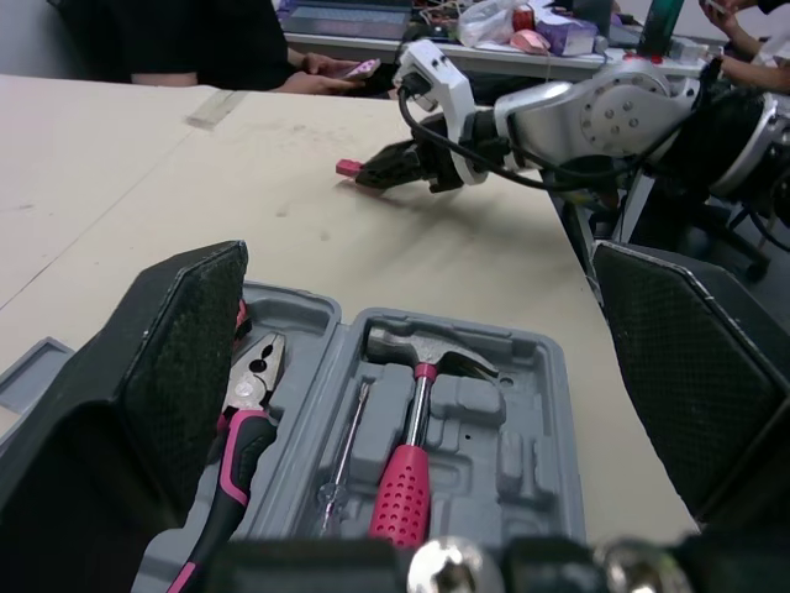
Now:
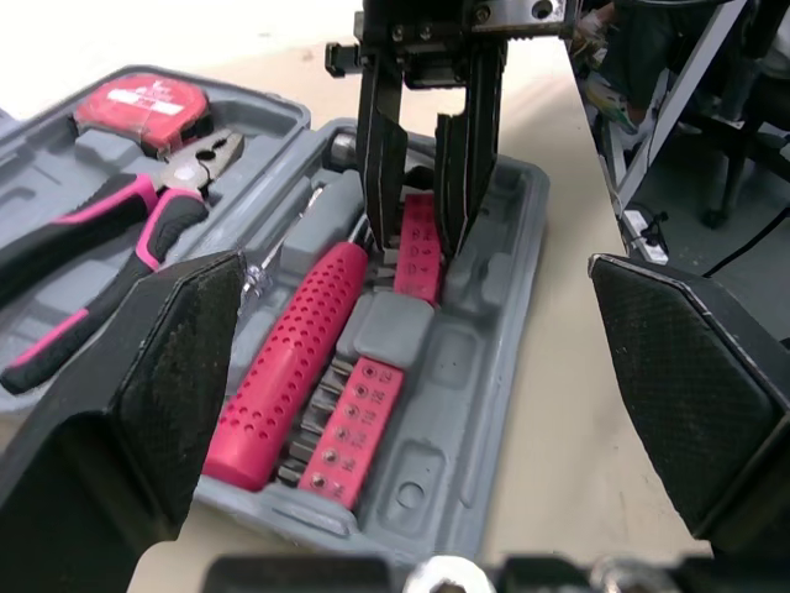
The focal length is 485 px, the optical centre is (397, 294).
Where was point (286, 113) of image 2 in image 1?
[318, 307]
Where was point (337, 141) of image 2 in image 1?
[372, 334]
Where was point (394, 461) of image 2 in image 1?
out of view
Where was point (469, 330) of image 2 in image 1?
[531, 517]
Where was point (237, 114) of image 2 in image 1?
[273, 312]
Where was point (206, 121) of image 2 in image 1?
[249, 326]
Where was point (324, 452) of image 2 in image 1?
out of view
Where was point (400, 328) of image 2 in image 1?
[481, 536]
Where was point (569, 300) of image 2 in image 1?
[609, 471]
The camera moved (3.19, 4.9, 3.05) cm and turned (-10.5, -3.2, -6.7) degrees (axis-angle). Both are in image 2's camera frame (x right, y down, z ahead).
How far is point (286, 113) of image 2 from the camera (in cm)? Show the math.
Match in image 1: (318, 307)
Lens distortion: small
Without the rotation = (318, 307) rotated by (10.5, 3.2, 6.7) degrees = (349, 210)
Disparity in y = 210 − 113 = 97 px
Pixels from centre = 210 − 294 = -84 px
Depth = (focal length × move down − pixels from centre × move ahead) / disparity = (485 × 4.9 − (-84) × 3.05) / 97 = (2376.5 − (-256.2)) / 97 = 2632.7 / 97 = 27.1 cm
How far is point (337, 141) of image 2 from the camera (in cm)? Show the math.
Match in image 1: (372, 334)
Lens distortion: small
Without the rotation = (372, 334) rotated by (10.5, 3.2, 6.7) degrees = (400, 243)
Disparity in y = 243 − 141 = 102 px
Pixels from centre = 243 − 294 = -51 px
Depth = (focal length × move down − pixels from centre × move ahead) / disparity = (485 × 4.9 − (-51) × 3.05) / 102 = (2376.5 − (-155.55)) / 102 = 2532.05 / 102 = 24.8 cm
